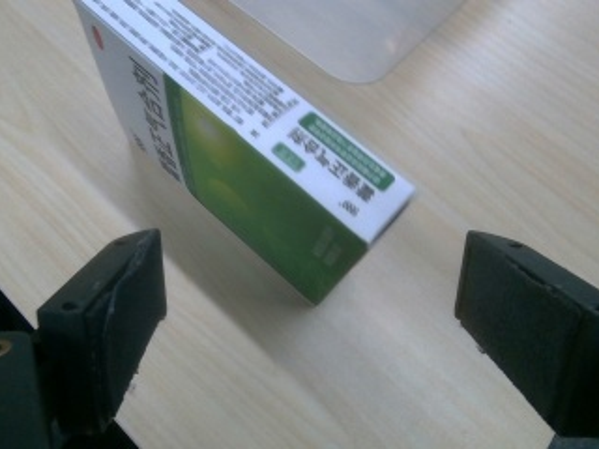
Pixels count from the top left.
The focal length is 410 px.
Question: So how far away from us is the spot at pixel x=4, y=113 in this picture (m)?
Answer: That's 0.221m.

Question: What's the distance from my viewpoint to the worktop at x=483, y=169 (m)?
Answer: Close to 0.253m.

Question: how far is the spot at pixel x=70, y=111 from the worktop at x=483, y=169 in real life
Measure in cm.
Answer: Roughly 24.8cm in a straight line.

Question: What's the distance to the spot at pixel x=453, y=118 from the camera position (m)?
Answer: I'd say 0.265m.

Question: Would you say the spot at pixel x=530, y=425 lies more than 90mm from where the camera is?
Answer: Yes.

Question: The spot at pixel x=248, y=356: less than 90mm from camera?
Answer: No.

